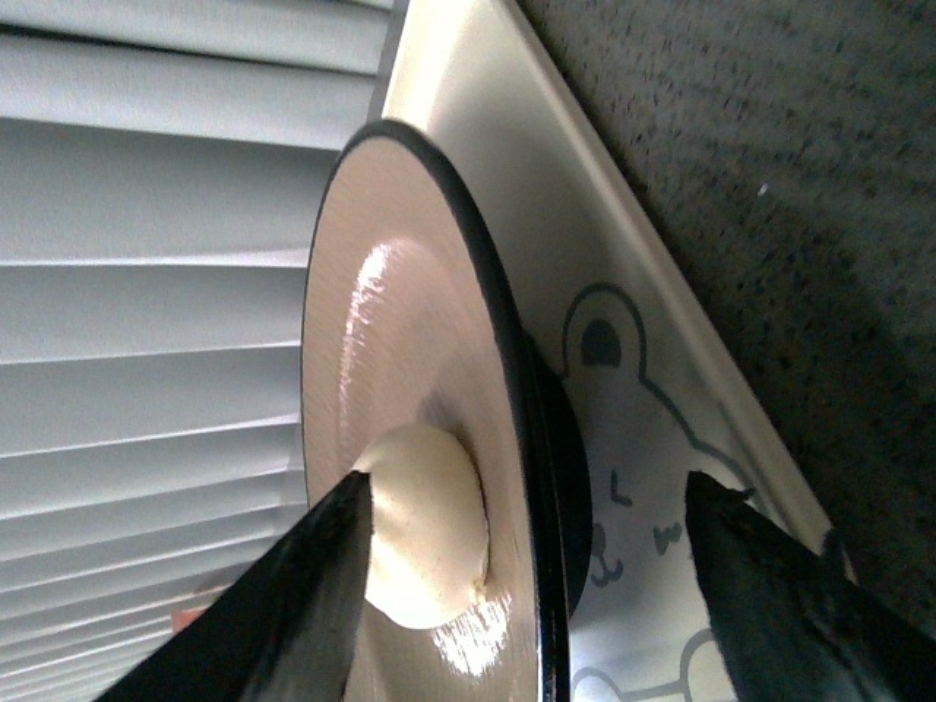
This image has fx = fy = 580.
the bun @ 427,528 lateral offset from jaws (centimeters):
1.9 left
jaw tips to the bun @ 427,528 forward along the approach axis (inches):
1.3
